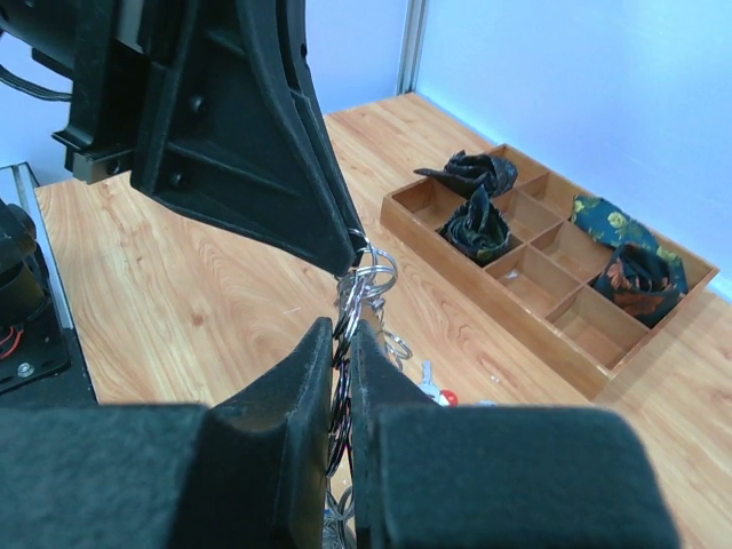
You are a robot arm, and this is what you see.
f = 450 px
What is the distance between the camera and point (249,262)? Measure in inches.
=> 22.2 inches
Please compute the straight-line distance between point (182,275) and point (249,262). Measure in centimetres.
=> 8.2 centimetres
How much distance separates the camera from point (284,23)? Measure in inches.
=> 5.9 inches
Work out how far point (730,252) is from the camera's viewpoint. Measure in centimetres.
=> 57.9 centimetres
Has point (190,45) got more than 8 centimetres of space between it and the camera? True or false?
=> true
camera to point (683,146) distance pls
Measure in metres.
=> 0.582 metres
